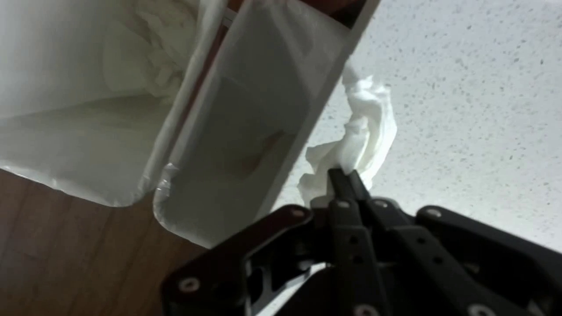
(1) Pick the nearer of the folded white tissue paper @ <369, 135> and the countertop @ <465, 113>. Format: JSON
Solution: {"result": "folded white tissue paper"}
(2) Pick the nearer of pixel <546, 262> and pixel <490, 65>. Format: JSON
Solution: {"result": "pixel <546, 262>"}
(3) Pick the nearer of pixel <3, 250> and pixel <351, 237>. Format: JSON
Solution: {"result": "pixel <351, 237>"}
(4) Pick the nearer of pixel <78, 138> and pixel <300, 290>. Format: JSON
Solution: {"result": "pixel <300, 290>"}
(5) is the camera less than 49 mm away from pixel <542, 273>
Format: JSON
Solution: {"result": false}
(6) dist the folded white tissue paper @ <369, 135> to the countertop @ <465, 113>? In millimeters, please. Format: JSON
Solution: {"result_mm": 158}
(7) Based on this photo, what's the distance between pixel <542, 273> and pixel <490, 65>? In millimeters, please. Format: JSON
Solution: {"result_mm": 223}
